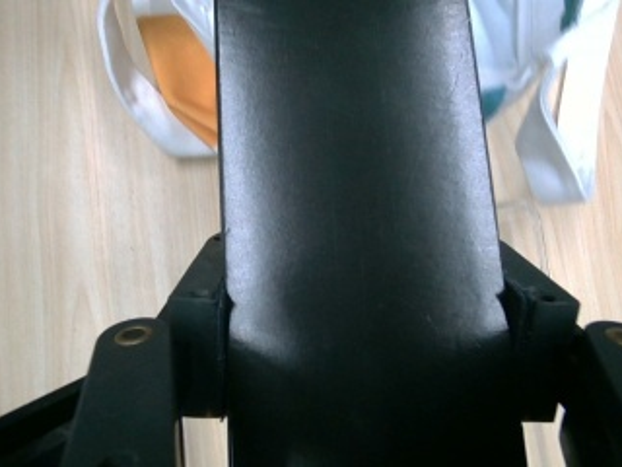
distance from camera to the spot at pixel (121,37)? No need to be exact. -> 23 cm
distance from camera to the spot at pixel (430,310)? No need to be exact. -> 8 cm
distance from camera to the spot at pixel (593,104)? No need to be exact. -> 30 cm
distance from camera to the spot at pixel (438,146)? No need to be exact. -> 8 cm
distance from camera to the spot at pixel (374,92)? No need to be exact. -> 8 cm
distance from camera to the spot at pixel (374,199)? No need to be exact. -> 8 cm
